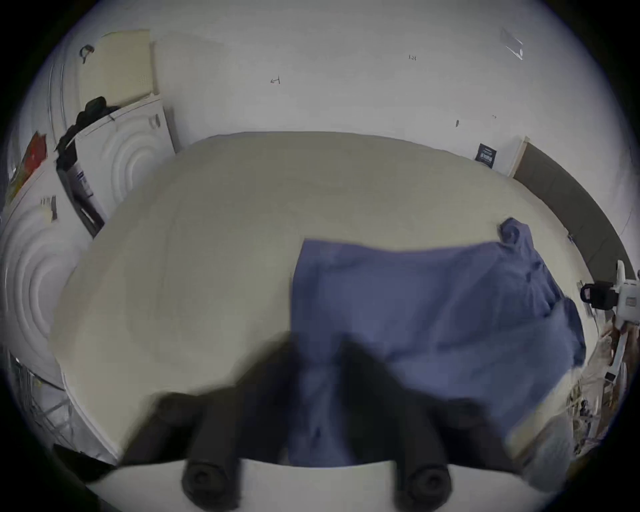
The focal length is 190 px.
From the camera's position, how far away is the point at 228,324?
0.195 meters

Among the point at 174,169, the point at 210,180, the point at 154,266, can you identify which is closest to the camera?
the point at 154,266

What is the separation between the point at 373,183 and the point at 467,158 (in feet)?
2.985

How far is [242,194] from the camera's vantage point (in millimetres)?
362

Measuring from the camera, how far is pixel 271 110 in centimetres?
73.5

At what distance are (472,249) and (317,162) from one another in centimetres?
42.8

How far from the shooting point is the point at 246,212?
32.2 cm

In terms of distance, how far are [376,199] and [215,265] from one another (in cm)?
31.2

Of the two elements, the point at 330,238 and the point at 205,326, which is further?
the point at 330,238

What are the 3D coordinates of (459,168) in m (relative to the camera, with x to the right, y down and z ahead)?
(0.583, -0.370, 0.596)

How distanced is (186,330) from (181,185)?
1.396 ft

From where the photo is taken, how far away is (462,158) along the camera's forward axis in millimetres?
742

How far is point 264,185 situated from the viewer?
0.383 metres

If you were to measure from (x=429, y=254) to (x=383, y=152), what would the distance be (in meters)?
0.496

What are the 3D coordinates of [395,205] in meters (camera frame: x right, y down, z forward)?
(0.149, -0.101, 0.349)

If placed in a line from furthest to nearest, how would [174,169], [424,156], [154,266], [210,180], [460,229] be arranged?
1. [424,156]
2. [174,169]
3. [210,180]
4. [460,229]
5. [154,266]

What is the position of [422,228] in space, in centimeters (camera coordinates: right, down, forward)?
(18.4, -5.0, 30.8)

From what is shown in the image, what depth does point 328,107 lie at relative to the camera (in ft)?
2.391

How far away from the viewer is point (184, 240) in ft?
0.899

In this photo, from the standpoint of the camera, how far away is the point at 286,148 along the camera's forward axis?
0.566m

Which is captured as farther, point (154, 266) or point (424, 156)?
point (424, 156)

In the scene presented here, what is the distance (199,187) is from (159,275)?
269 millimetres
